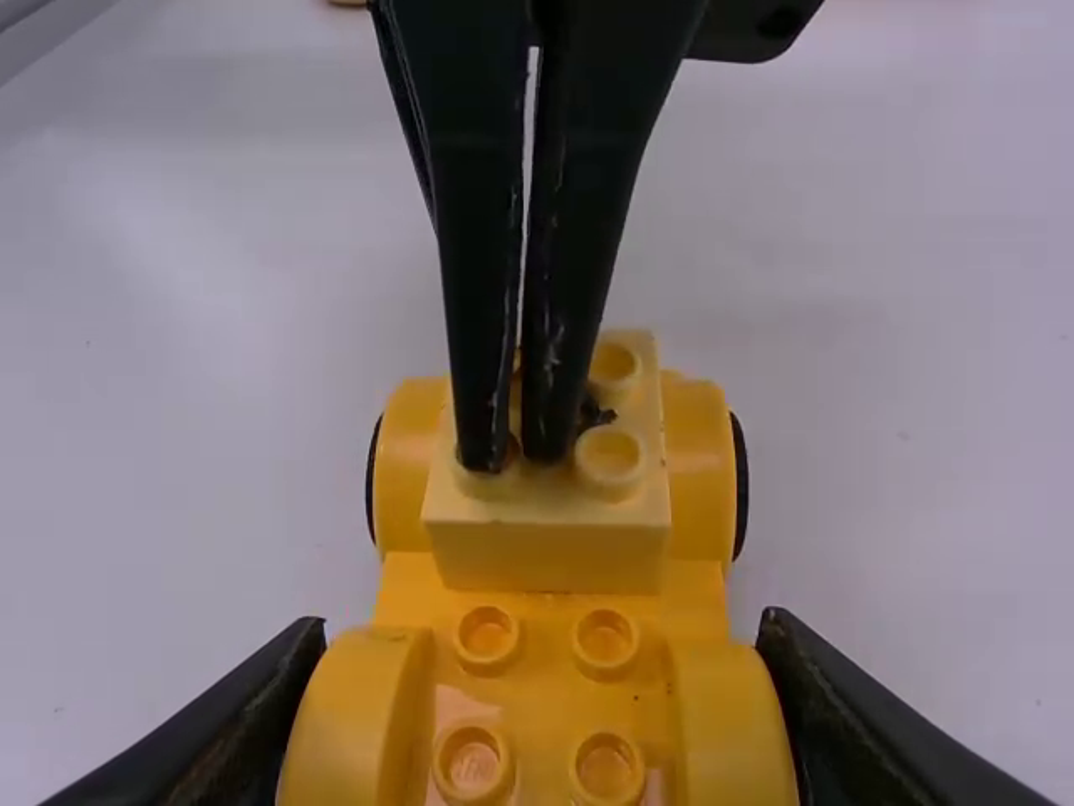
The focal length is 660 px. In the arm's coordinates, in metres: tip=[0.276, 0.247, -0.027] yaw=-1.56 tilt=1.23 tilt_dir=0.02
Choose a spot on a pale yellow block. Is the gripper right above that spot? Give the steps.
Pale yellow block: pixel (549, 541)
Spot straight below the gripper: (543, 652)
Error right in the image ≈ 0.002 m
Error up in the image ≈ 0.006 m
Image right, in the arm's axes = (cos(yaw), sin(yaw)) = (cos(-1.56), sin(-1.56)) = (0.011, -1.000)
Image up, in the arm's axes = (-sin(yaw), cos(yaw)) = (1.000, 0.011)
Move = error right × image right + error up × image up = 0.002 × (0.011, -1.000) + 0.006 × (1.000, 0.011) = (0.006, -0.002) m
Goal = tip + move = (0.276, 0.247) + (0.006, -0.002) = (0.282, 0.245) m
Length of the move = √(0.006² + (-0.002)²) = 0.006 m
Lined up (within 0.02 m)? 0.006 < 0.02, so yes
